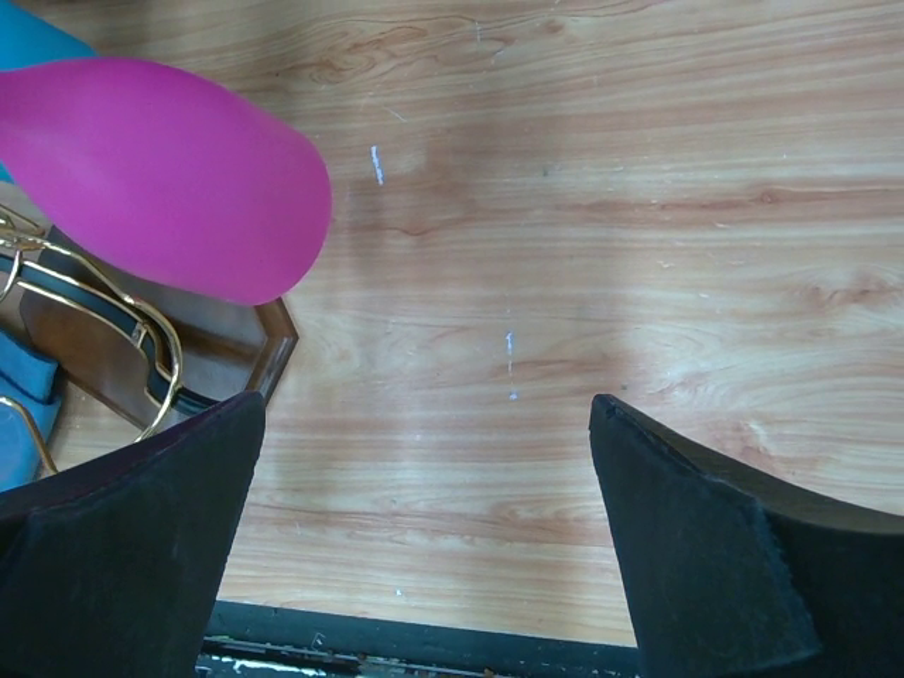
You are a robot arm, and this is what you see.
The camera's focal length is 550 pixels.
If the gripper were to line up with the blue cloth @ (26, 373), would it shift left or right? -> left
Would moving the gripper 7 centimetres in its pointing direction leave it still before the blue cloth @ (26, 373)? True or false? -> true
